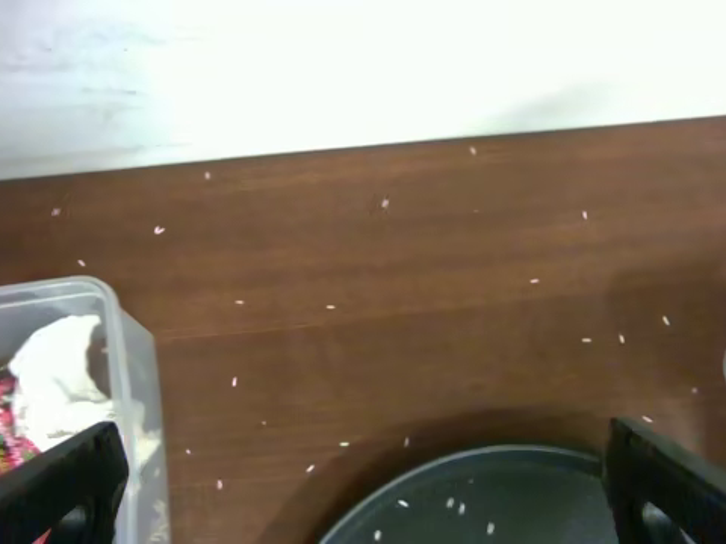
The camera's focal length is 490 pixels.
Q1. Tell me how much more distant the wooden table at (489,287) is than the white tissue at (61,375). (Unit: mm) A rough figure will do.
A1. 83 mm

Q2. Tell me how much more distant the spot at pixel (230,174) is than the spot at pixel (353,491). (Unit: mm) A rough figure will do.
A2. 75 mm

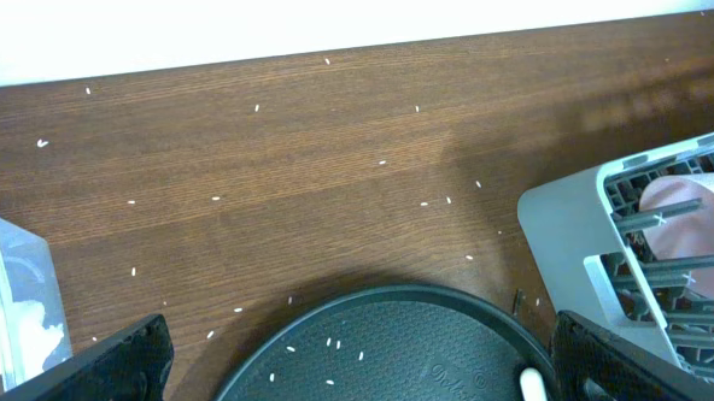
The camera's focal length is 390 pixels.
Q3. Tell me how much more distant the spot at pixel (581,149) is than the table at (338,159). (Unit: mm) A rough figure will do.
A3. 69 mm

